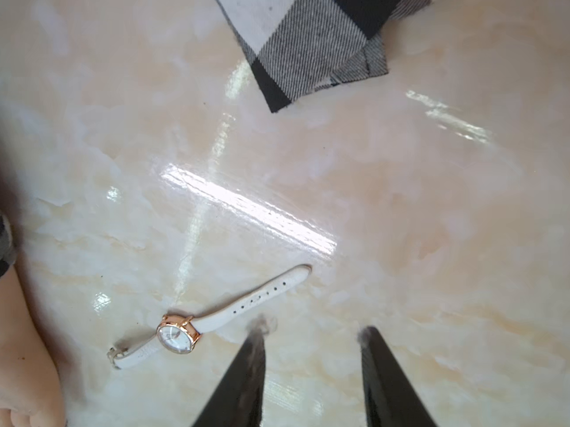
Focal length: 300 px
the watch left-right offset from the gripper axis (inches) = left by 4
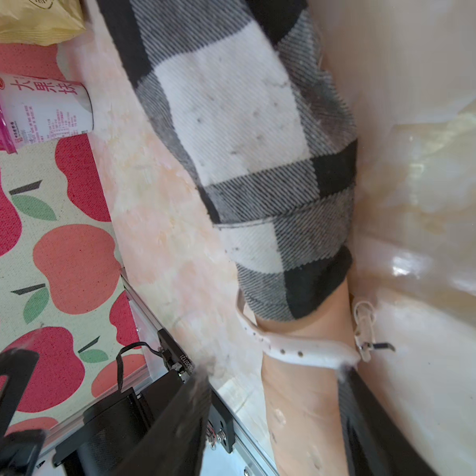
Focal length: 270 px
the chip bag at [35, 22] left-right offset from the gripper axis (inches) = left by 10
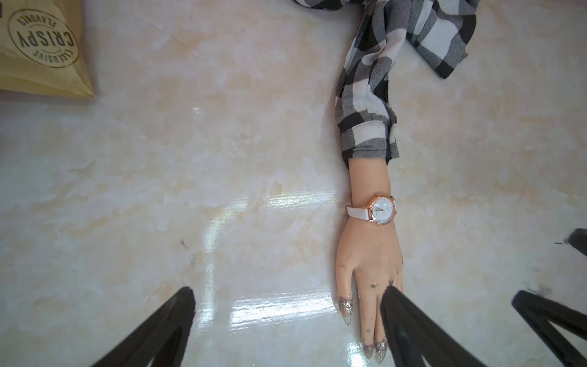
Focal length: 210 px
the chip bag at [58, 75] left-right offset from the gripper axis (inches) = left by 9
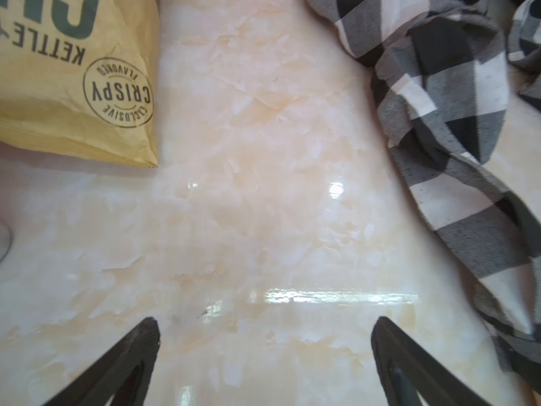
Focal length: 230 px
the chip bag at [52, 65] left-right offset from the gripper axis (inches) = left by 5
